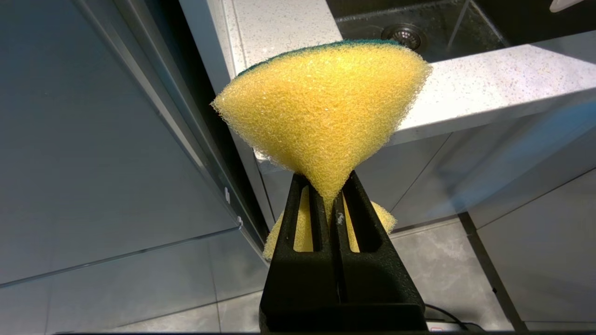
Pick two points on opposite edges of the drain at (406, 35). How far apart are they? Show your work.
Physical size ~ 11.3 cm
Opposite edges: (385, 27), (425, 42)
Size in pixels = sqrt((425 - 385)**2 + (42 - 27)**2) = 43 px
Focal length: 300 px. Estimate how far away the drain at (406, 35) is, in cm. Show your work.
Depth = focal length * physical size / size in pixels = 300 * 11.3 / 43 = 78.8 cm
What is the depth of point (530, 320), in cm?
90.5
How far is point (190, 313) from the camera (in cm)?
103.3
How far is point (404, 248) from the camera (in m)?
1.102
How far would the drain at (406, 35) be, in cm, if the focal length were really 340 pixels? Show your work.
Depth = focal length * physical size / size in pixels = 340 * 11.3 / 43 = 89.3 cm
